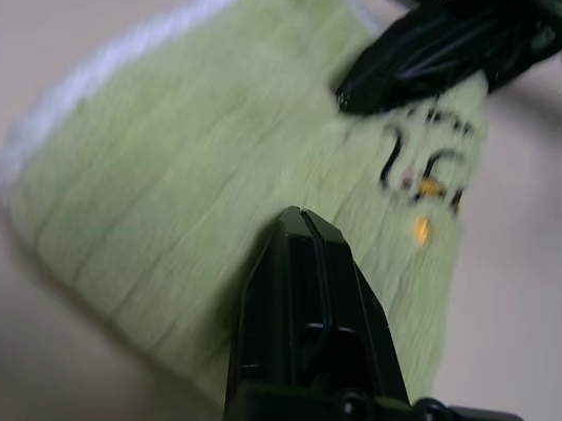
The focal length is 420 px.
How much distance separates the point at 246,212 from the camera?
0.136m

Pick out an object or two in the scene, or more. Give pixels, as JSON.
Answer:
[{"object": "towel", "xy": [178, 187]}]

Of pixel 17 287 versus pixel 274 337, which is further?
pixel 17 287

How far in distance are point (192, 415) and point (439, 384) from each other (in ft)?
0.318

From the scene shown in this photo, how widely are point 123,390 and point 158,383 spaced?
0.036 feet

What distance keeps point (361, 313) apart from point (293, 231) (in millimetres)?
30

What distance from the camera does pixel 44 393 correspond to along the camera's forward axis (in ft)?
0.398

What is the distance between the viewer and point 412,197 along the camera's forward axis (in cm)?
16.6

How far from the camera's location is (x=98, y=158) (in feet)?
0.413

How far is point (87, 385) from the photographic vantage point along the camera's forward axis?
0.127 metres

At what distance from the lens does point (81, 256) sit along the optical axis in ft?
0.379

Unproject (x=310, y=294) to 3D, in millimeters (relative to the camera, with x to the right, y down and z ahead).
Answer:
(7, 19, 92)

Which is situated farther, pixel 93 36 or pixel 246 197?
pixel 93 36

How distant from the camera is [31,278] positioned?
0.443 feet

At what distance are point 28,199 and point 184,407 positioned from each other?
0.080 metres

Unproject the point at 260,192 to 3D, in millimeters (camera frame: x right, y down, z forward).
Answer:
(-7, -6, 143)

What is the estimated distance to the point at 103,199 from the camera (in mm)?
122

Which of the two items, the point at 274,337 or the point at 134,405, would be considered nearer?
the point at 274,337
